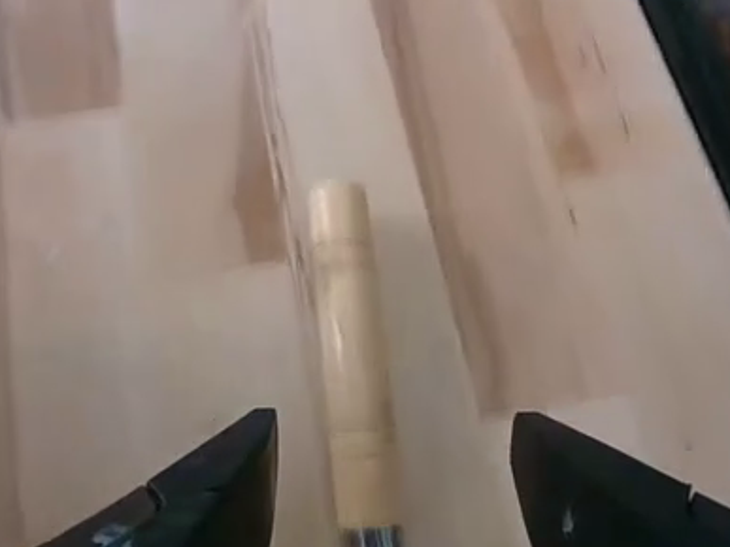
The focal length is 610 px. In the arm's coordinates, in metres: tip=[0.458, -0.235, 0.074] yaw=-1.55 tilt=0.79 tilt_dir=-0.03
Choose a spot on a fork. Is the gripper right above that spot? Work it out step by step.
Fork: pixel (351, 406)
Spot straight below the gripper: (366, 510)
Error right in the picture: about -0.003 m
Error up in the picture: about 0.028 m
Picture right, in the arm's axes = (cos(yaw), sin(yaw)) = (cos(-1.55), sin(-1.55)) = (0.021, -1.000)
Picture up, in the arm's axes = (-sin(yaw), cos(yaw)) = (1.000, 0.021)
Move = error right * picture right + error up * picture up = -0.003 * (0.021, -1.000) + 0.028 * (1.000, 0.021) = (0.028, 0.004) m
New position = tip + move = (0.458, -0.235) + (0.028, 0.004) = (0.486, -0.231) m
Length of the move = sqrt(0.028^2 + 0.004^2) = 0.028 m
Lined up (within 0.02 m)? 0.028 >= 0.02, so no
